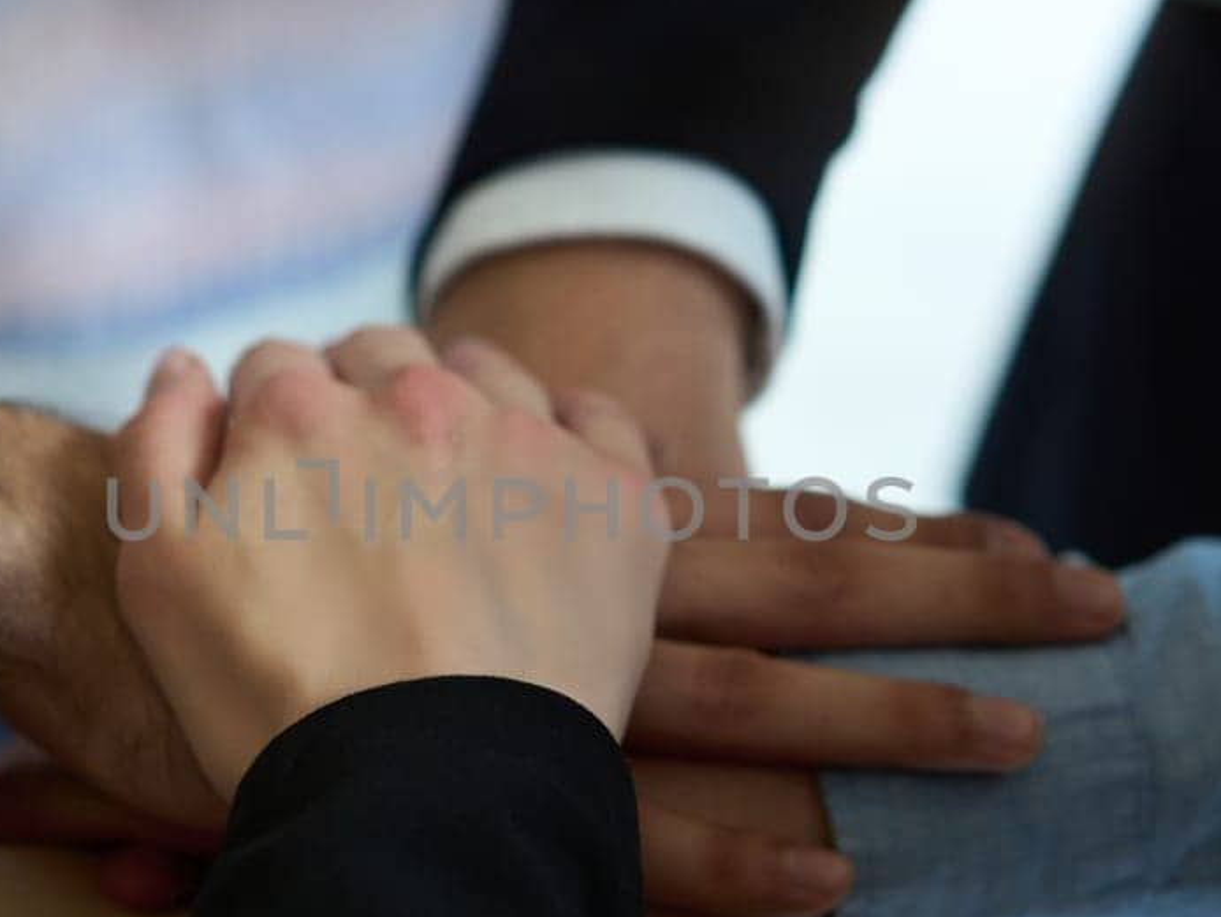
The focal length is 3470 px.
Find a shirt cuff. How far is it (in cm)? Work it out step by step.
Position in the image: (621, 213)
Endpoints: (451, 205), (776, 245)
Size in pixels = sqrt((776 - 451)**2 + (245 - 205)**2) = 327 px
Real size ~ 7.5 cm
Distance from the camera = focal length * real size / size in pixels = 3470 * 7.5 / 327 = 79.6 cm
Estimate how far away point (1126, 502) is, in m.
0.86
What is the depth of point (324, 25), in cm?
83.6
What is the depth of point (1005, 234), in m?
0.92
